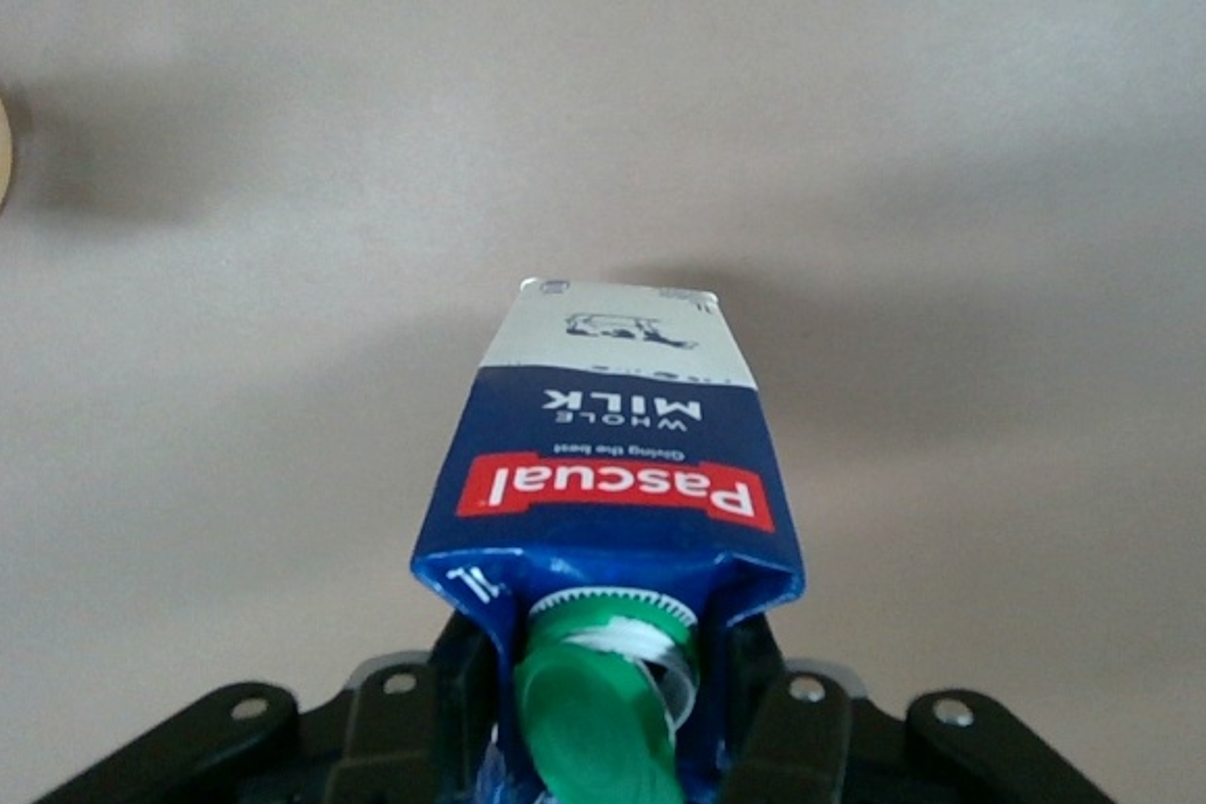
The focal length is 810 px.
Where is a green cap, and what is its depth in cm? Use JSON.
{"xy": [596, 723], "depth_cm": 12.0}
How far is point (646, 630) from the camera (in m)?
0.127
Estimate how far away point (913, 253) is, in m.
0.425
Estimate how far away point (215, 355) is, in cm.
42.6
